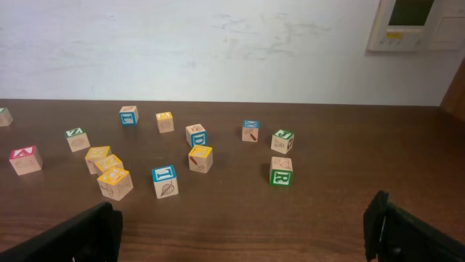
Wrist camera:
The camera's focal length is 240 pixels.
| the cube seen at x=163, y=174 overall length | 4.1 centimeters |
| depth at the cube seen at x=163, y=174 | 32.4 centimeters |
